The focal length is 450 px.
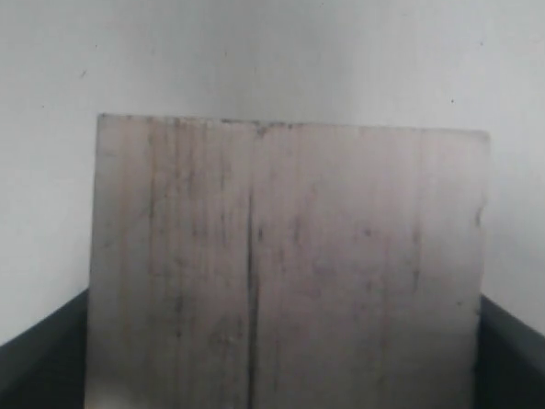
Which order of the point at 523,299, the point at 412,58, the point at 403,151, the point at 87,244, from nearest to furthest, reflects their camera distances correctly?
the point at 403,151
the point at 87,244
the point at 523,299
the point at 412,58

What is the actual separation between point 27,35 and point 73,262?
0.117 meters

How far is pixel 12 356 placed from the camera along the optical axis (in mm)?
74

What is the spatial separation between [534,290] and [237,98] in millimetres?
173

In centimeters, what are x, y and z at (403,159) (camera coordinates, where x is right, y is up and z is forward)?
(2.3, 0.8, 7.8)

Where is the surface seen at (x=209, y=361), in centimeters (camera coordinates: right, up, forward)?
(-1.1, -2.6, 7.8)

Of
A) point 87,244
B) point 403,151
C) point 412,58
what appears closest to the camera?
point 403,151

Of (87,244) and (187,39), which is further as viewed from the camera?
(187,39)

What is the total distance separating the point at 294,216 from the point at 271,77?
171 millimetres

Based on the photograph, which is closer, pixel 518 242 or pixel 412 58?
pixel 518 242

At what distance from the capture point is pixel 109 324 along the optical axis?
8.2 centimetres

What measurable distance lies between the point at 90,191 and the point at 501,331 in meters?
0.176

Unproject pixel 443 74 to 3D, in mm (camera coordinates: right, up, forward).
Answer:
(96, 73, 252)

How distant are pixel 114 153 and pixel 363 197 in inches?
1.74

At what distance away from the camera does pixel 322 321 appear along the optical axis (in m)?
0.079

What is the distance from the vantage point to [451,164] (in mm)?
79

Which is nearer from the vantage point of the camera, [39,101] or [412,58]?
[39,101]

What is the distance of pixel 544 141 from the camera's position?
24.8 centimetres

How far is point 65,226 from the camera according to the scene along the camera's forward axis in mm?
199

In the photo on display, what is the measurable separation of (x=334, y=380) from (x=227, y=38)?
203 millimetres

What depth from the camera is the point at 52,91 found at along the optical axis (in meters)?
0.216

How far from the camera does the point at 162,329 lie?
81 millimetres

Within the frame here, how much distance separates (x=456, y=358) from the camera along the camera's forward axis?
0.270 ft
